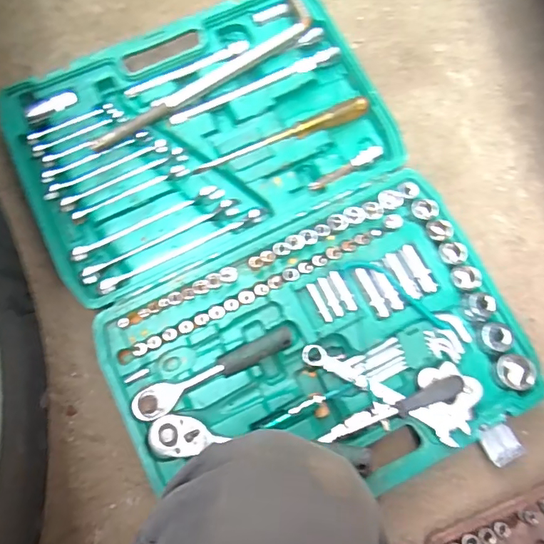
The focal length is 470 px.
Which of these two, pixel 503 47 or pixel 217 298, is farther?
pixel 503 47

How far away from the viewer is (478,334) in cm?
57.5

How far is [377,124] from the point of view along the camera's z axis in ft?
2.108

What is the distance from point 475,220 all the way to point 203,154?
37.5 centimetres

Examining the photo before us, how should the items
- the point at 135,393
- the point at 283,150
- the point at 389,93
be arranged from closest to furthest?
the point at 135,393, the point at 283,150, the point at 389,93

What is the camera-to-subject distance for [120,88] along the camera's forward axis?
63.2cm

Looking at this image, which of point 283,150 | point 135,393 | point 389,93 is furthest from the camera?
point 389,93

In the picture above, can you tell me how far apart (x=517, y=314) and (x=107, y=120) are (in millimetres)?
595

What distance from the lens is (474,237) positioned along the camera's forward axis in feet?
2.119

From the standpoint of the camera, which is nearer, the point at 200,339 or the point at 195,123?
the point at 200,339

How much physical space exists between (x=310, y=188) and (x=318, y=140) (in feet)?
0.228

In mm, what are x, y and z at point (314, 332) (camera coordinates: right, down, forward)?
(50, 72, 560)

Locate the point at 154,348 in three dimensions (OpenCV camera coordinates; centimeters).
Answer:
(-13.9, 9.0, 55.4)

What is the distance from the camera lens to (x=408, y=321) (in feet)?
1.865

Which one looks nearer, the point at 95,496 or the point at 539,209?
the point at 95,496

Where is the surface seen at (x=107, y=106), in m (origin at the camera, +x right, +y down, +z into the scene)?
(-0.219, -0.219, 0.622)

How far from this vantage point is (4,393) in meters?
0.466

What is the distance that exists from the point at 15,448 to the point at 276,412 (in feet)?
0.895

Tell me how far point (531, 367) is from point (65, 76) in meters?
0.690

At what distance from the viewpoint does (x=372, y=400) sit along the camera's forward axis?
0.537 m

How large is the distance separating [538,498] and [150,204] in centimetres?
57.8

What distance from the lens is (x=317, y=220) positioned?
1.927 ft

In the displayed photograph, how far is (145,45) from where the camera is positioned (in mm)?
631
